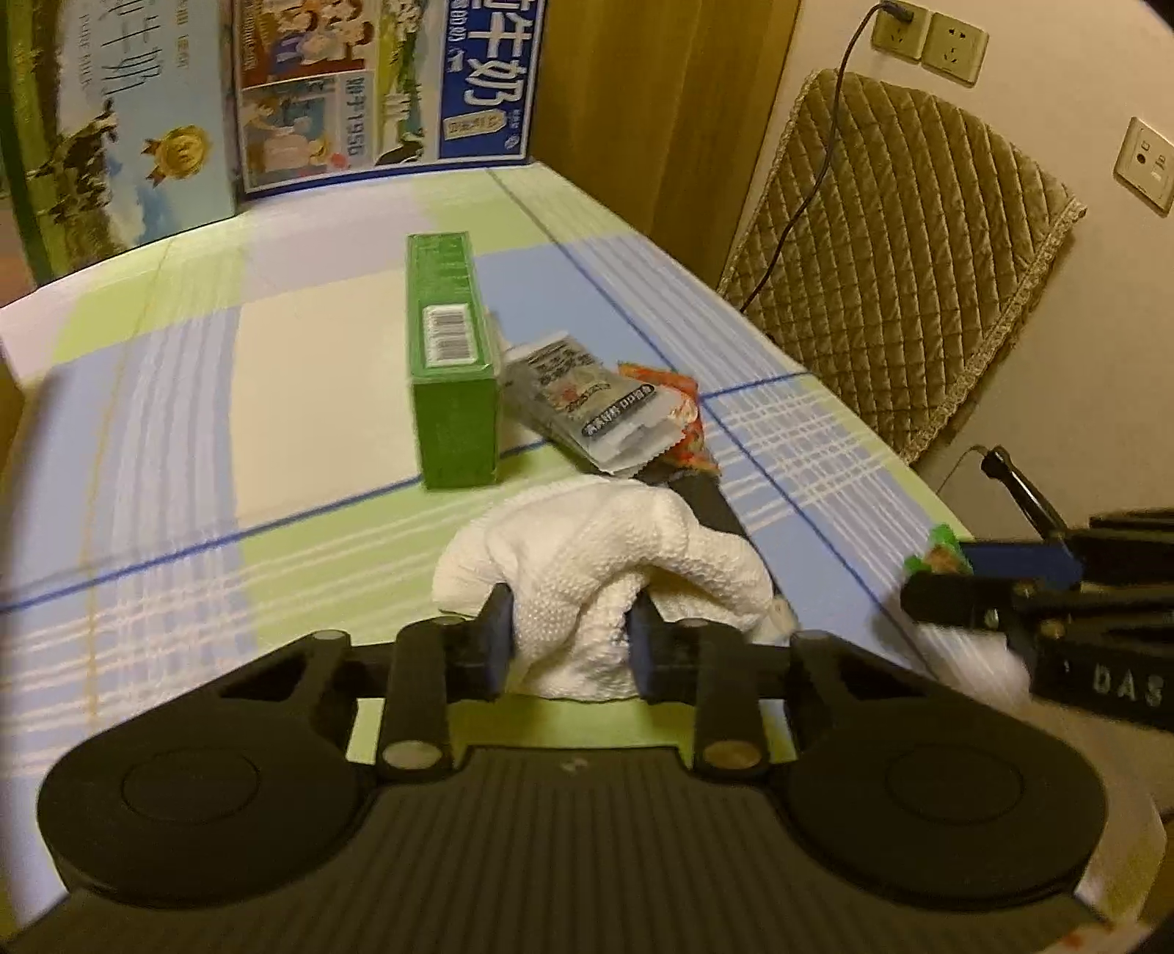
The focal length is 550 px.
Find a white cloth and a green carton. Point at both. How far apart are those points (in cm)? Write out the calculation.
White cloth: pixel (577, 548), depth ~ 13.4 cm
Green carton: pixel (454, 362), depth ~ 17.8 cm
Gap across the image ~ 6.8 cm
Depth gap = 17.8 - 13.4 = 4.4 cm
Straight-line distance = sqrt(gap across the image**2 + depth gap**2) = sqrt(6.8**2 + 4.4**2) = 8.1 cm
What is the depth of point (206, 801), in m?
0.04
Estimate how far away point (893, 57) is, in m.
0.49
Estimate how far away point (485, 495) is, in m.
0.21
